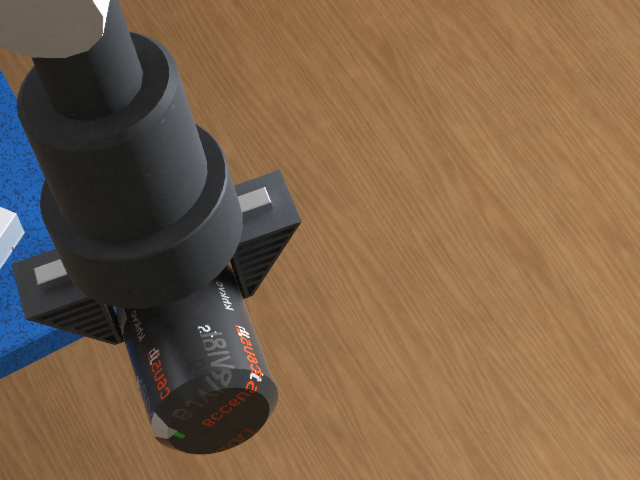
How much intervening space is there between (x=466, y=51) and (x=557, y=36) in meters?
0.121

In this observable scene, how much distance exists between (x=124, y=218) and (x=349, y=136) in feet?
4.610

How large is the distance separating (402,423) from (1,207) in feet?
2.779

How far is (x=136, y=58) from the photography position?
0.661m

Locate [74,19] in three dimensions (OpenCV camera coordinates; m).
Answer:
(-0.090, -0.081, 0.602)

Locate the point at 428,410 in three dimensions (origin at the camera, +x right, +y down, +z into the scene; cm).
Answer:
(12.4, 19.6, 187.8)

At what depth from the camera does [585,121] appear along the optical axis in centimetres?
206.8

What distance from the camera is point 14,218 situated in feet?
3.663

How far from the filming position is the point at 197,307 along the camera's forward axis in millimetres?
753

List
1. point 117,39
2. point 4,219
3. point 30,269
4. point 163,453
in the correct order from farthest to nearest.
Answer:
point 163,453 > point 4,219 > point 30,269 > point 117,39

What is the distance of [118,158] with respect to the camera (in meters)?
0.657

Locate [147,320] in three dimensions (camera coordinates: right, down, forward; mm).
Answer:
(-80, 37, 757)

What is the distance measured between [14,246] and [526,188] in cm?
100.8

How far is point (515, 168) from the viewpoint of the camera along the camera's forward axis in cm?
203.9

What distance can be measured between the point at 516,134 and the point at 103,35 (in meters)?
1.473

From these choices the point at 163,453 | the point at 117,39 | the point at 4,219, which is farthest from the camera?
the point at 163,453

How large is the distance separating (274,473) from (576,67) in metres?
0.671

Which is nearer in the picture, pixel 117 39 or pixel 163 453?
pixel 117 39

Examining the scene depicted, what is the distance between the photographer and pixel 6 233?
1.114 m

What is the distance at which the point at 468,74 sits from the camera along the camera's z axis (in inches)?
83.33

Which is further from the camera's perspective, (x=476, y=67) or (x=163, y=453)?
(x=476, y=67)

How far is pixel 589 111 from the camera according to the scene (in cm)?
207.5

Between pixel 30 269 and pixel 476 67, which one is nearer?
pixel 30 269
